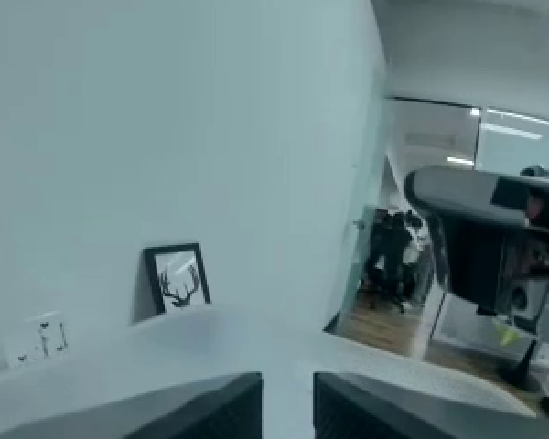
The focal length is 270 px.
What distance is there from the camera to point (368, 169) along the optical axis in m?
2.128

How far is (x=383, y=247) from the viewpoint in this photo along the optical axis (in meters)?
3.238

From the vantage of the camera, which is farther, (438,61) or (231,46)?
(438,61)

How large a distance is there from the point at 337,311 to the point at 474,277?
224.9 centimetres

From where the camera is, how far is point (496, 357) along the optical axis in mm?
2432

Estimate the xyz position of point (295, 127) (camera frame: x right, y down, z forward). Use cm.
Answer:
(7.6, -34.6, 100.5)

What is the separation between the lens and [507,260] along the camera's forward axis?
16.4cm

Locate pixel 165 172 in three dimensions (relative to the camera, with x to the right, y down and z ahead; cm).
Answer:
(-22.2, -9.7, 54.4)

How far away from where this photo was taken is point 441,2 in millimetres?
2222

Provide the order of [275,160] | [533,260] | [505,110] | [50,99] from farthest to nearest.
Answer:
[505,110] → [275,160] → [50,99] → [533,260]

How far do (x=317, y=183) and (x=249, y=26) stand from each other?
0.787 metres

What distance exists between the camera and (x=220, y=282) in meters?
0.785

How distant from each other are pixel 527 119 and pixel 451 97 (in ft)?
3.009

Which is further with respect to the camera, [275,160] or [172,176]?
[275,160]

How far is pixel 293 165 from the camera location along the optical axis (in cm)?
105.2

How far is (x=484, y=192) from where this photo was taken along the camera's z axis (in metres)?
0.146

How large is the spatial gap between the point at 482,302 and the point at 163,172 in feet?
1.815

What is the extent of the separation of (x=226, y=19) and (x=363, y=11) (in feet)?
4.541

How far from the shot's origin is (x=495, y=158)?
8.060 feet

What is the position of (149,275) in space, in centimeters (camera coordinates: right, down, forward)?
(-25.1, 10.9, 52.0)

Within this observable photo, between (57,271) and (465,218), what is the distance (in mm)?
527

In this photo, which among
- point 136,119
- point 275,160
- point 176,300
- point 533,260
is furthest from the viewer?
point 275,160

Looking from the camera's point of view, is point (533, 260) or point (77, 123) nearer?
point (533, 260)
